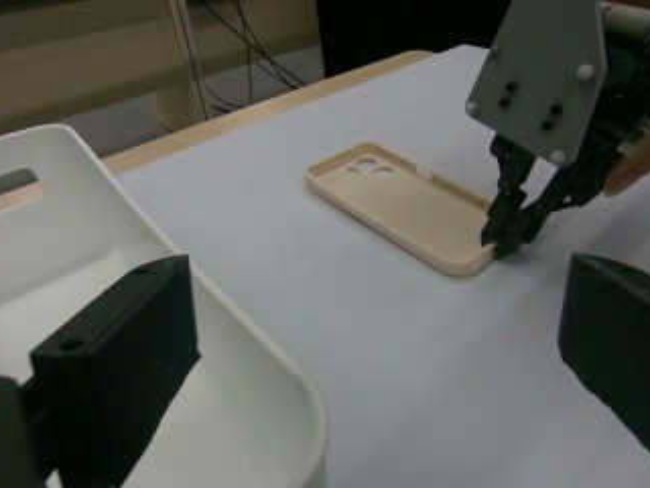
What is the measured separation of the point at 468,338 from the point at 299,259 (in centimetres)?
12.3

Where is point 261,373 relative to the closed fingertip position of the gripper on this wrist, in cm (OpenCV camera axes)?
(-3.6, 3.6, 3.6)

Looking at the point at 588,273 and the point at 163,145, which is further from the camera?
the point at 163,145

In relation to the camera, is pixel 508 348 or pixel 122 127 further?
pixel 122 127

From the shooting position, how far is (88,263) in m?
0.315

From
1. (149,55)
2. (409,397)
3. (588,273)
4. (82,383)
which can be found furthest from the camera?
(149,55)

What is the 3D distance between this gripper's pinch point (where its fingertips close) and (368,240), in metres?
0.203

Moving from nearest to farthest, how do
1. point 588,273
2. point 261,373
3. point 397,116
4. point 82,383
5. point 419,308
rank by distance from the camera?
point 82,383 < point 588,273 < point 261,373 < point 419,308 < point 397,116

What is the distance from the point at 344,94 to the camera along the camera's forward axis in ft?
1.788

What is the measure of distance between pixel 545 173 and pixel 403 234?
0.516 ft

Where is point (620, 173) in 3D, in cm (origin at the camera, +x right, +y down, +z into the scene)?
(15.3, -3.6, 22.0)

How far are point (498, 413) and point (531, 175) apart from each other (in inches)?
9.13

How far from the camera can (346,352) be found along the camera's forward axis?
0.239 m

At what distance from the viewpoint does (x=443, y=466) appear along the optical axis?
0.614 ft

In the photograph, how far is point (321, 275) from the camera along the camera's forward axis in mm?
290

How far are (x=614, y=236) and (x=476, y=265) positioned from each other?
0.357ft

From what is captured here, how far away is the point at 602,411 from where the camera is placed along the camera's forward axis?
20.1cm

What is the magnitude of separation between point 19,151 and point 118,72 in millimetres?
1516

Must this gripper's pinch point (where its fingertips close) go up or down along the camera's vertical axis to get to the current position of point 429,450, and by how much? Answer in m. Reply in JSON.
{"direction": "down", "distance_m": 0.084}

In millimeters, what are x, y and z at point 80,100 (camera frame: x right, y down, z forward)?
(-842, -494, 1546)

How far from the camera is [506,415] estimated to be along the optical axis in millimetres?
203

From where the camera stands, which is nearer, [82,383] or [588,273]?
[82,383]

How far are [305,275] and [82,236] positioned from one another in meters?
0.158

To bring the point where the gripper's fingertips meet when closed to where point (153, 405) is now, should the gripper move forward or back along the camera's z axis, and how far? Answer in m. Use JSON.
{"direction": "back", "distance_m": 0.035}

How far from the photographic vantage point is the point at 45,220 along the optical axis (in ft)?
0.961

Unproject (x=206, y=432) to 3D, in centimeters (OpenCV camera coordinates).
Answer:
(-5.7, 9.0, 21.3)

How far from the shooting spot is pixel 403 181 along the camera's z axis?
1.223 ft
